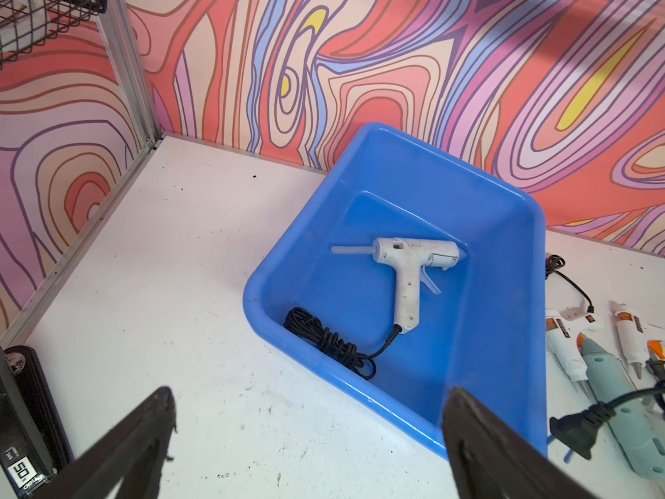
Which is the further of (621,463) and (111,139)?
(111,139)

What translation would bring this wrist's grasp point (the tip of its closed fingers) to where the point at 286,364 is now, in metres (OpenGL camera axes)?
(-0.052, -0.092, -0.267)

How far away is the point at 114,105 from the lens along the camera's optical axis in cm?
44.6

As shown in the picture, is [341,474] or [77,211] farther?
[77,211]

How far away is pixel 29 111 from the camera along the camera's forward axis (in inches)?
12.23

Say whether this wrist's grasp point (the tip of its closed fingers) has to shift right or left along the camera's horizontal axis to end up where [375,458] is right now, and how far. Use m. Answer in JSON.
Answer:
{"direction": "right", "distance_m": 0.057}

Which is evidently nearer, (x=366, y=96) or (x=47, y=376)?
(x=47, y=376)

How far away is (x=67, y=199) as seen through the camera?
39.0cm

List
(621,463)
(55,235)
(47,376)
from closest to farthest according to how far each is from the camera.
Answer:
(47,376) → (55,235) → (621,463)

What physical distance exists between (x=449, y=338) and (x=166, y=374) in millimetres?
396

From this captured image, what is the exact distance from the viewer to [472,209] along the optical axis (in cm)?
50.8

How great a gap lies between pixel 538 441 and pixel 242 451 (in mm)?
290

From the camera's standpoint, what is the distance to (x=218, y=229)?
443mm

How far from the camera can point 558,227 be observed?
2.237 feet

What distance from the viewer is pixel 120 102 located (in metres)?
0.46

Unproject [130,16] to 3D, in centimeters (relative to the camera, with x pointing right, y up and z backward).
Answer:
(-31.8, 34.2, -40.4)

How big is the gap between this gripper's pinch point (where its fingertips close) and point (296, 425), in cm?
28.0

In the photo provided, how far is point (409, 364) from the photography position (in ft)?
1.32

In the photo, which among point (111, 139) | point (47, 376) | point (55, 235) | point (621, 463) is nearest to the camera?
point (47, 376)

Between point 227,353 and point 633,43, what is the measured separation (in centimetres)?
68.9

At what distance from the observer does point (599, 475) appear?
0.40 meters

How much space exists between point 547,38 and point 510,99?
0.08 meters

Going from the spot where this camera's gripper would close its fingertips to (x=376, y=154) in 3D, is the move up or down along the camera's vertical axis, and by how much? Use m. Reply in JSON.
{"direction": "up", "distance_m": 0.208}

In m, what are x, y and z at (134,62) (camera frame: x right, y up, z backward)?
(-0.337, 0.298, -0.438)

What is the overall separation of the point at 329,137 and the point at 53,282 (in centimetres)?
50.1

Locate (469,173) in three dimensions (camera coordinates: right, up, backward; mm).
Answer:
(220, 117, -476)

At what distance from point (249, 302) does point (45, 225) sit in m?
0.35
